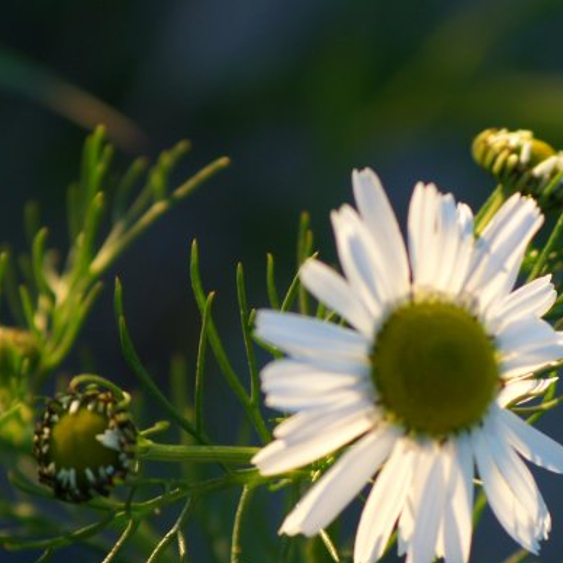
Query: I'm wondering whether the flower disc floret at pixel (x=434, y=367) is less wide than 3 centimeters. (Y/N)
Result: Y
